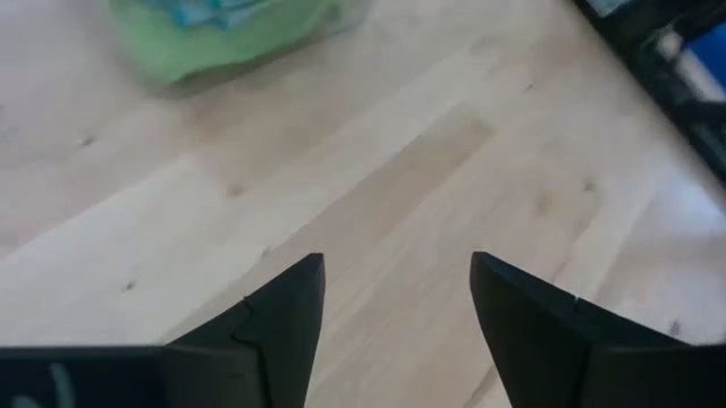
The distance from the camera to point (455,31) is 0.401 m.
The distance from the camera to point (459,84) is 0.381 m.
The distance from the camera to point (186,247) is 0.245 m.
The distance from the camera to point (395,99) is 0.345 m.
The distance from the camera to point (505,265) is 0.095 m.
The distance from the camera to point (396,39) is 0.367 m.
